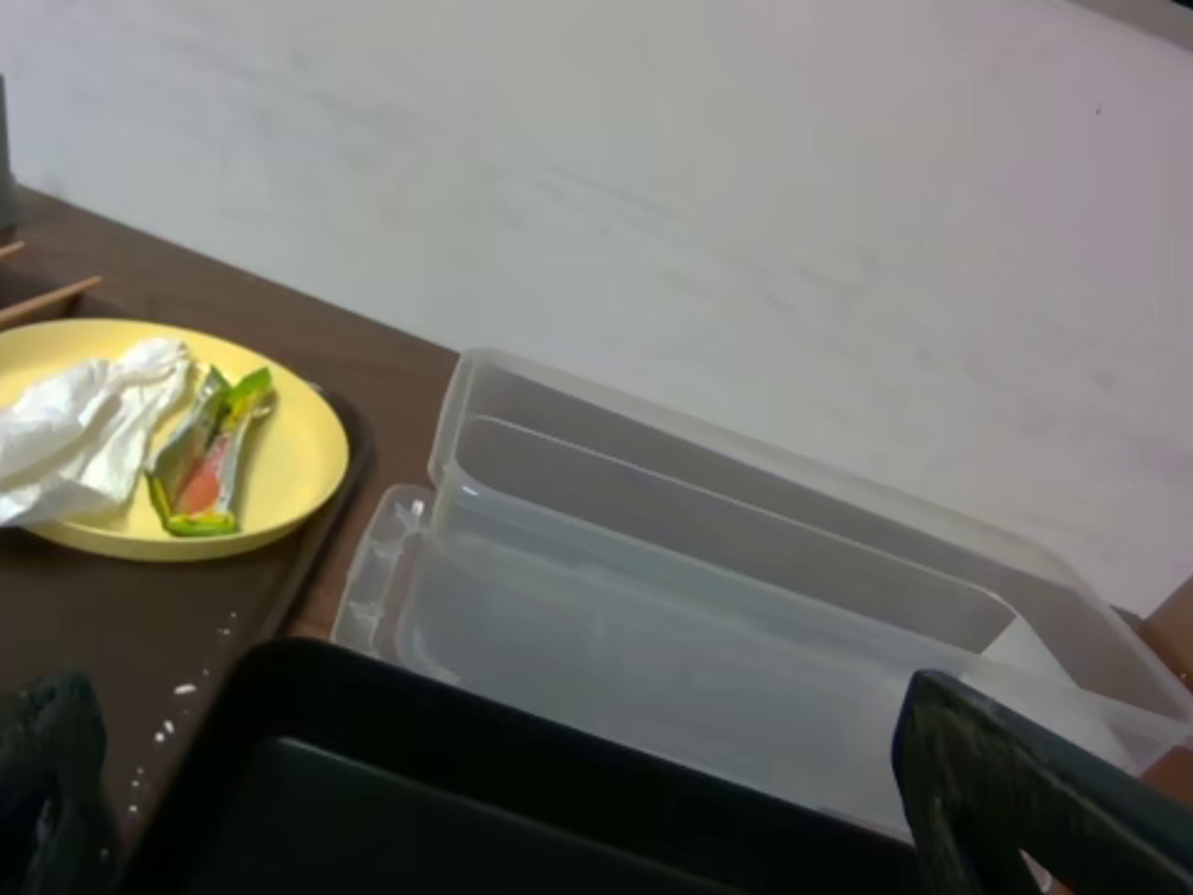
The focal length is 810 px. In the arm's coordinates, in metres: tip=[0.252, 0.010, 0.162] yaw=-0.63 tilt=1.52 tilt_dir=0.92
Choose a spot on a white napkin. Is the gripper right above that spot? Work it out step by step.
White napkin: pixel (33, 446)
Spot straight below the gripper: below the picture
Gap right in the picture ~ -0.152 m
Gap up in the picture ~ 0.213 m
Picture right, in the arm's axes = (cos(yaw), sin(yaw)) = (cos(-0.63), sin(-0.63)) = (0.808, -0.589)
Picture up, in the arm's axes = (-sin(yaw), cos(yaw)) = (0.589, 0.808)
Move = gap right * picture right + gap up * picture up = -0.152 * (0.808, -0.589) + 0.213 * (0.589, 0.808) = (0.003, 0.262) m
Goal = tip + move = (0.252, 0.010) + (0.003, 0.262) = (0.255, 0.272) m
Distance to move = sqrt(0.003**2 + 0.262**2) = 0.262 m
Lined up (within 0.02 m)? 0.262 >= 0.02, so no
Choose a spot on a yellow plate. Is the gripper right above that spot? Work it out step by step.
Yellow plate: pixel (299, 448)
Spot straight below the gripper: below the picture
Gap right in the picture ~ -0.059 m
Gap up in the picture ~ 0.302 m
Picture right, in the arm's axes = (cos(yaw), sin(yaw)) = (cos(-0.63), sin(-0.63)) = (0.808, -0.589)
Picture up, in the arm's axes = (-sin(yaw), cos(yaw)) = (0.589, 0.808)
Move = gap right * picture right + gap up * picture up = -0.059 * (0.808, -0.589) + 0.302 * (0.589, 0.808) = (0.130, 0.279) m
Goal = tip + move = (0.252, 0.010) + (0.130, 0.279) = (0.382, 0.289) m
Distance to move = sqrt(0.130**2 + 0.279**2) = 0.308 m
Lined up (within 0.02 m)? 0.308 >= 0.02, so no
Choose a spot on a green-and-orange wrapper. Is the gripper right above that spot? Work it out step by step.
Green-and-orange wrapper: pixel (210, 448)
Spot straight below the gripper: below the picture
Gap right in the picture ~ -0.098 m
Gap up in the picture ~ 0.275 m
Picture right, in the arm's axes = (cos(yaw), sin(yaw)) = (cos(-0.63), sin(-0.63)) = (0.808, -0.589)
Picture up, in the arm's axes = (-sin(yaw), cos(yaw)) = (0.589, 0.808)
Move = gap right * picture right + gap up * picture up = -0.098 * (0.808, -0.589) + 0.275 * (0.589, 0.808) = (0.083, 0.280) m
Goal = tip + move = (0.252, 0.010) + (0.083, 0.280) = (0.335, 0.290) m
Distance to move = sqrt(0.083**2 + 0.280**2) = 0.292 m
Lined up (within 0.02 m)? 0.292 >= 0.02, so no
